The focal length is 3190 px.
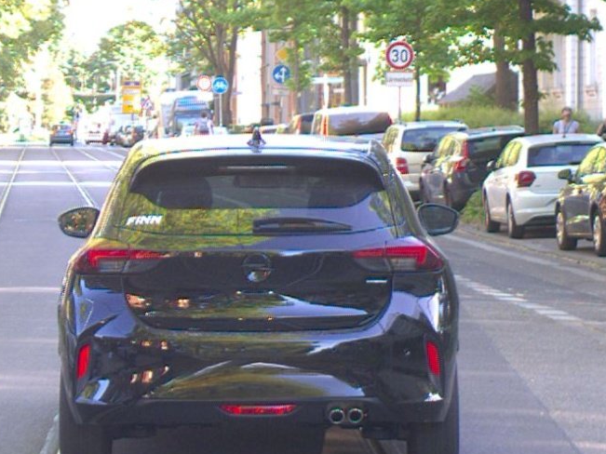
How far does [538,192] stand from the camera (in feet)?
149

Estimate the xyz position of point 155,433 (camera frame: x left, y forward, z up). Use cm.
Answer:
(61, 1323, -85)

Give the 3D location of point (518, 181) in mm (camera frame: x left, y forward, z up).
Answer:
(-3178, 47386, 670)

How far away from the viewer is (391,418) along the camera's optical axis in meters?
12.9

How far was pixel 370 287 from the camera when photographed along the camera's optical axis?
12.8 meters

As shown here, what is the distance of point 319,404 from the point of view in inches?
496

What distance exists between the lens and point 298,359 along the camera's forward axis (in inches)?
499

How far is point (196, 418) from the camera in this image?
12695 millimetres

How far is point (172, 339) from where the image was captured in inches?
502

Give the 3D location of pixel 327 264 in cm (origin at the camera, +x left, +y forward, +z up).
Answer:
(-9, 1267, -15)

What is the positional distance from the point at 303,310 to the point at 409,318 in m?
0.42

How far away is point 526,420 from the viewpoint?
15.9 metres

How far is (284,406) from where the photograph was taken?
12.6 m
